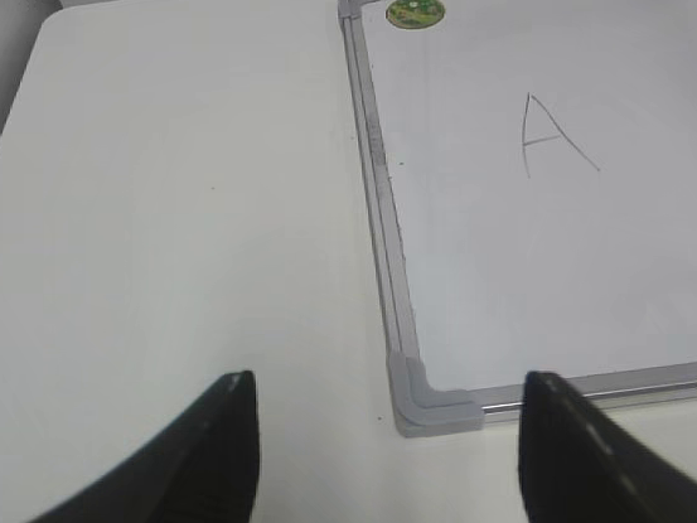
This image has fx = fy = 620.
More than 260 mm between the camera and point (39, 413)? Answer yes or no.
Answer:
Yes.
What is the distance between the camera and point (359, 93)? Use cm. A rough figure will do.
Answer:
51 cm or so.
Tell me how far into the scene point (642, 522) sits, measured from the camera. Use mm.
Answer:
Depth: 70 mm.
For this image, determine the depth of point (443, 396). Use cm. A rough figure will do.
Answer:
Around 34 cm.
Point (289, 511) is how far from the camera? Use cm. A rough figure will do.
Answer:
I'd estimate 33 cm.
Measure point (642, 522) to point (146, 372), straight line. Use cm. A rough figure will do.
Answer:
About 35 cm.
